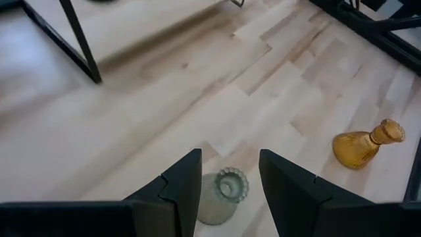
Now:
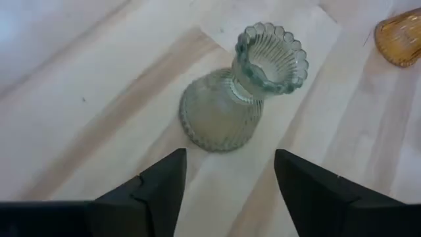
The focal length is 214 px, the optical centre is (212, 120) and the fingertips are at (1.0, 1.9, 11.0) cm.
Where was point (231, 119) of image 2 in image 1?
[218, 206]
